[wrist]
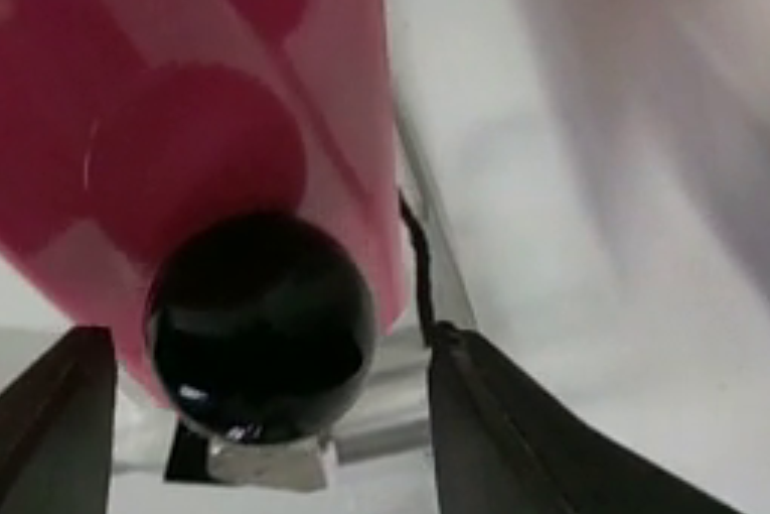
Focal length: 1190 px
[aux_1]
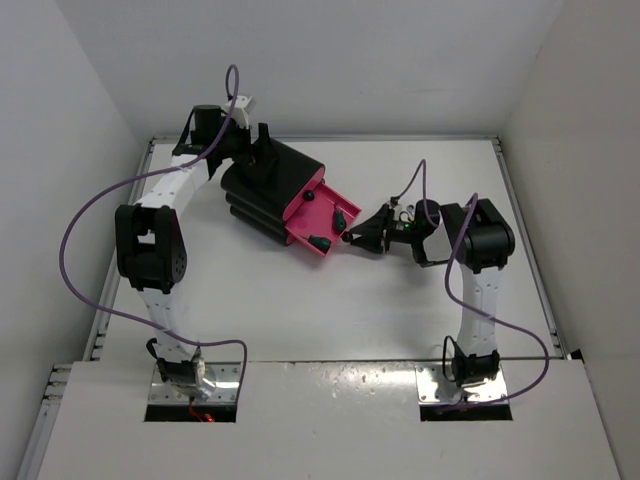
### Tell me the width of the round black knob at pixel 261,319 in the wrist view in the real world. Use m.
0.029

